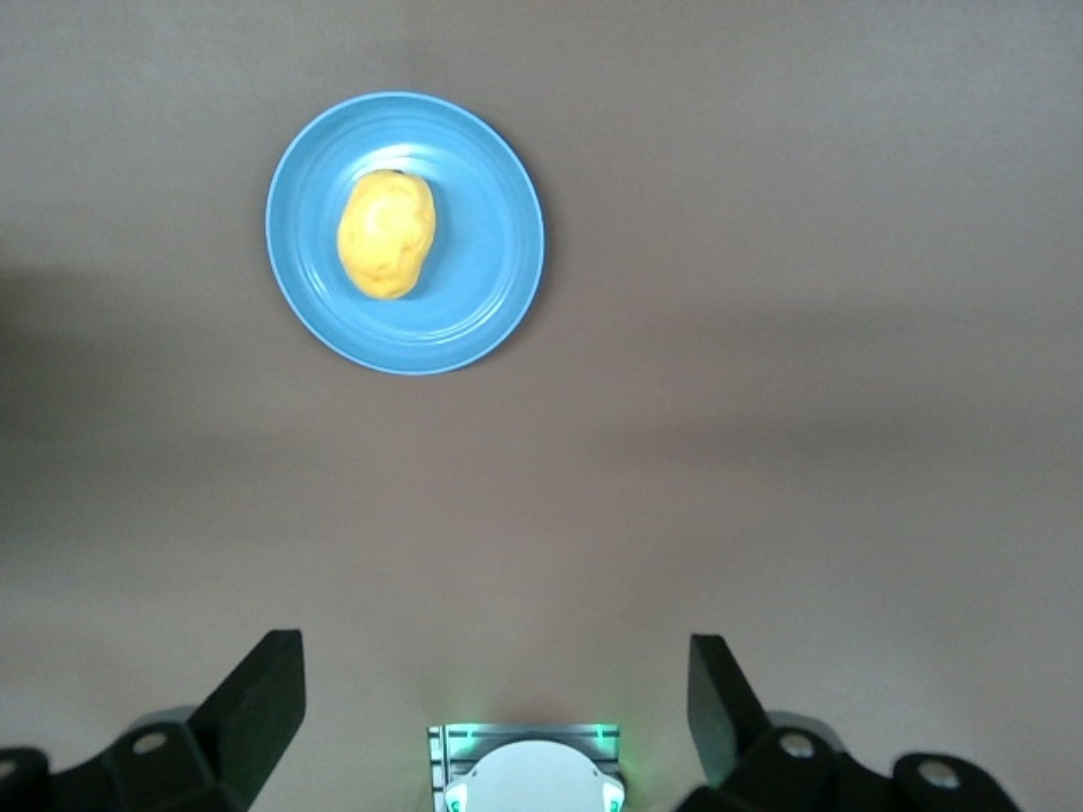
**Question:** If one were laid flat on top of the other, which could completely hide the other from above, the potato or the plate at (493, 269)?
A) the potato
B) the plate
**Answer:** B)

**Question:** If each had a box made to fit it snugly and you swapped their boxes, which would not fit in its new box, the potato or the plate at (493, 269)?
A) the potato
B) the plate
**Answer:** B)

